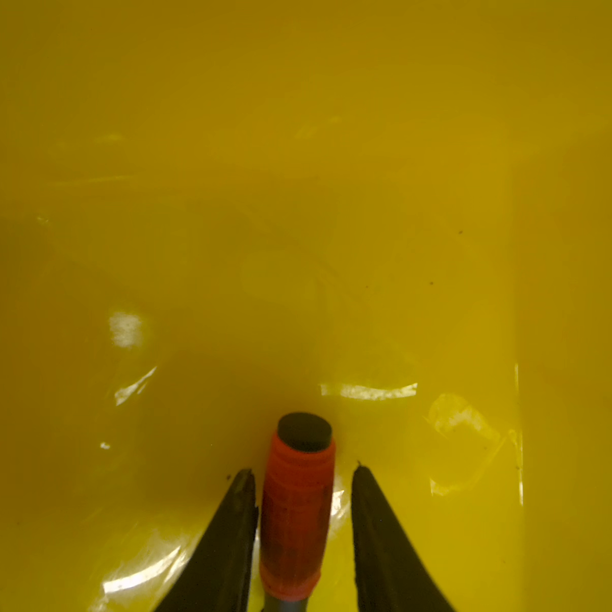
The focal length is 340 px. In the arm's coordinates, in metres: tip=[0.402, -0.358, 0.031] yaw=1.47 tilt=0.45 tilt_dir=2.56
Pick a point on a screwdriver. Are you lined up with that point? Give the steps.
Screwdriver: at (297, 519)
Where the gripper would land: (305, 495)
Error right in the picture ≈ -0.004 m
Error up in the picture ≈ 0.000 m
Picture right, in the arm's axes = (cos(yaw), sin(yaw)) = (cos(1.47), sin(1.47)) = (0.101, 0.995)
Picture up, in the arm's axes = (-sin(yaw), cos(yaw)) = (-0.995, 0.101)
Move = error right · picture right + error up · picture up = -0.004 · (0.101, 0.995) + 0.000 · (-0.995, 0.101) = (0.000, -0.004) m
Target = tip + move = (0.402, -0.358) + (0.000, -0.004) = (0.402, -0.362) m
Distance to move = √(0.000² + (-0.004)²) = 0.004 m
Lined up (within 0.02 m)? 0.004 < 0.02, so yes
